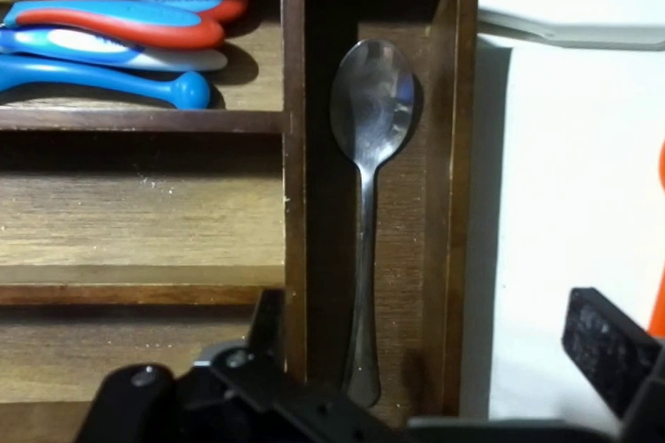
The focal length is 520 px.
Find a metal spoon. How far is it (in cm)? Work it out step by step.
Pixel: (373, 102)
Opposite edges: (374, 39), (374, 404)
Size in the image = 404 - 39 = 365 px
Physical size: about 18.2 cm
Distance from the camera = focal length * physical size / size in the image = 520 * 18.2 / 365 = 25.9 cm
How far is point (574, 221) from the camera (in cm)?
27.4
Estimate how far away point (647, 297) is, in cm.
28.2
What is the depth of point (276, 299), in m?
0.146
